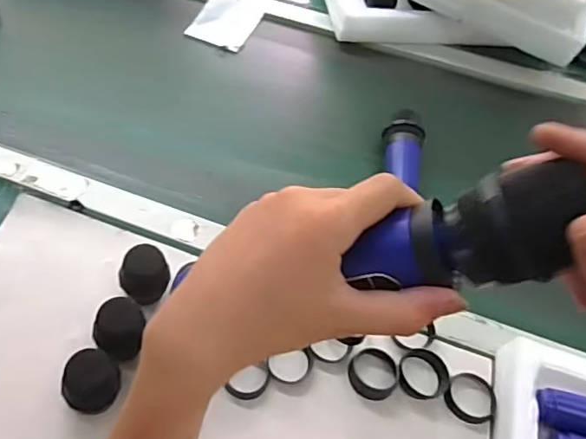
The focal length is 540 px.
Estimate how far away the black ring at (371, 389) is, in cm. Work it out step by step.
Edges: (373, 347), (373, 401)
Real size ≈ 5.0 cm
Size in the image = 401 − 347 = 54 px
Depth = focal length × real size / size in the image = 540 × 5.0 / 54 = 50.0 cm
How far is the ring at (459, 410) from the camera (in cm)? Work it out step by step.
Edges: (470, 372), (470, 425)
Real size ≈ 4.8 cm
Size in the image = 425 − 372 = 53 px
Depth = focal length × real size / size in the image = 540 × 4.8 / 53 = 48.9 cm
